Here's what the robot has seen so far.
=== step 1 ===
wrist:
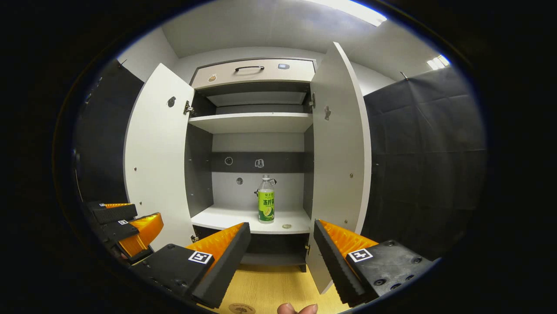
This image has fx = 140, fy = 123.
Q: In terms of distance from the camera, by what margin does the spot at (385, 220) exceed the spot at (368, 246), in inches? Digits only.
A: 26.6
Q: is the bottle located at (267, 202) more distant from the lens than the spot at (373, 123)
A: no
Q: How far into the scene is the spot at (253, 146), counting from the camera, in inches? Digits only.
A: 28.6
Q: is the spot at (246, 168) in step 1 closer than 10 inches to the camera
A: no
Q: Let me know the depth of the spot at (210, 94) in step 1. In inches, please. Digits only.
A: 19.8
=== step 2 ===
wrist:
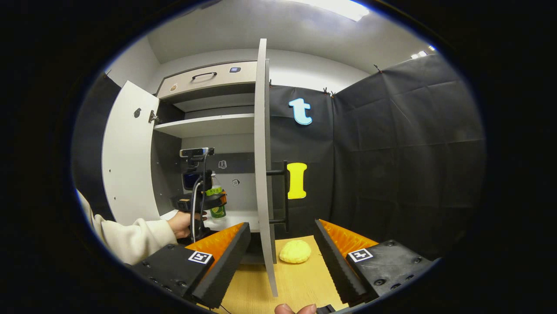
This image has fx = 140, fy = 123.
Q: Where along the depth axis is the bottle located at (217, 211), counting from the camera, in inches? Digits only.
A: 16.3
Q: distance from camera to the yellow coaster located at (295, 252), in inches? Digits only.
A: 22.5
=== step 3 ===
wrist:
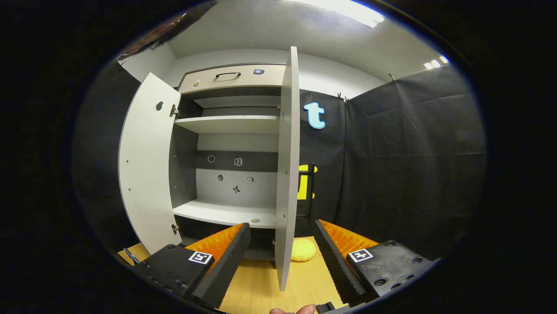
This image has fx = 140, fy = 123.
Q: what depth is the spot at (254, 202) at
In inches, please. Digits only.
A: 30.0
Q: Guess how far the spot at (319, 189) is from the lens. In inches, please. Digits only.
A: 44.6
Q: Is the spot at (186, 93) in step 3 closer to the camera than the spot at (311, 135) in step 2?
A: yes
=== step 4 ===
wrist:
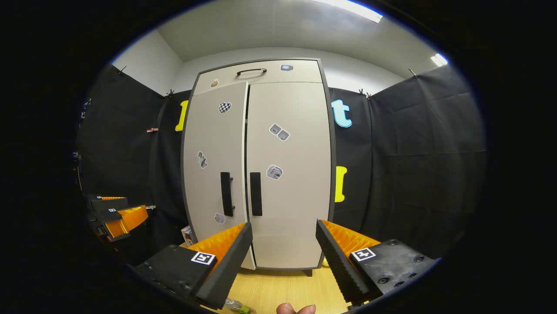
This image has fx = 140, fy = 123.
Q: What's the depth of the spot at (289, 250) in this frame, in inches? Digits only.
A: 15.4
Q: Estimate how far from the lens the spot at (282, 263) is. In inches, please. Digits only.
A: 15.4
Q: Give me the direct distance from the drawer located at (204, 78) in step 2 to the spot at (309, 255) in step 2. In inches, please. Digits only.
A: 42.0
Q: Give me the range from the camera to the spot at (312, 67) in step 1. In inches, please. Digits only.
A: 17.7
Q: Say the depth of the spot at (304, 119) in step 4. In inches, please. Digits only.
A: 15.8
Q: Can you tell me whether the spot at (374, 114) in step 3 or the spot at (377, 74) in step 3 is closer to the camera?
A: spot at (374, 114) in step 3
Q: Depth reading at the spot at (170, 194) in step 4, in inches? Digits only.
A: 33.1
